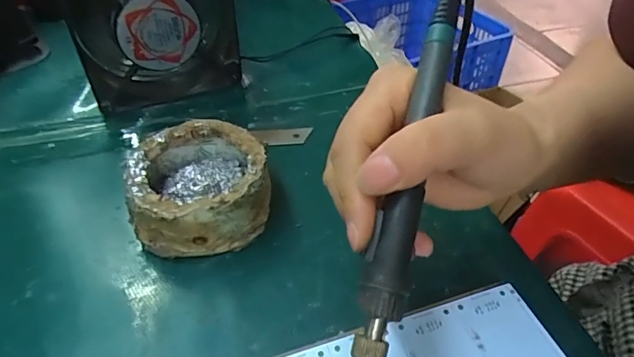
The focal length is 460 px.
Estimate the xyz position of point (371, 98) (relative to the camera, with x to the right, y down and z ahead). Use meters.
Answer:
(0.022, -0.033, 0.189)

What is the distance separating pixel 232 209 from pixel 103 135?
159 millimetres

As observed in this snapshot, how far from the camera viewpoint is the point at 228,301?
250 millimetres

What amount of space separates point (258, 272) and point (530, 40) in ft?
5.901

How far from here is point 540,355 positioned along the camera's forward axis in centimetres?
20.7

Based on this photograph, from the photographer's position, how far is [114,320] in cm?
24.2

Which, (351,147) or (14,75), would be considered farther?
(14,75)

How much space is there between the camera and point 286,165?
0.333 m

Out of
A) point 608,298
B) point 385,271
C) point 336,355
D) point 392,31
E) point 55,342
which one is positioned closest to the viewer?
point 385,271

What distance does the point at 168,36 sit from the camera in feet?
1.152

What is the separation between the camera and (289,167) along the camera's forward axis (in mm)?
331

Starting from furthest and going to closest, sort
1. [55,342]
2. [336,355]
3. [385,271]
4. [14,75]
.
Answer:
1. [14,75]
2. [55,342]
3. [336,355]
4. [385,271]

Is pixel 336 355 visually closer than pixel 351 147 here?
No

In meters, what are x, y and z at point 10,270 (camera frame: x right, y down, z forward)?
(-0.175, 0.052, 0.261)

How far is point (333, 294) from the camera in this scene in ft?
0.826

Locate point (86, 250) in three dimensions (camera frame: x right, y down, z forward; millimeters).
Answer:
(-138, 43, 274)

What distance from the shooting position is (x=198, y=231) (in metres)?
0.256

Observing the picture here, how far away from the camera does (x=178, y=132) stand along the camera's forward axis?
11.63 inches

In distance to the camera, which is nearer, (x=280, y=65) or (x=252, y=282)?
(x=252, y=282)

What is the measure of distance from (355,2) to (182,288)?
1.260 meters

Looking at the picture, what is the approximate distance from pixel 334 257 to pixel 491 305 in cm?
9.0

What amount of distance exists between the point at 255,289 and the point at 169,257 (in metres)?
0.055

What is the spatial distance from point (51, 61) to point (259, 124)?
0.791 ft
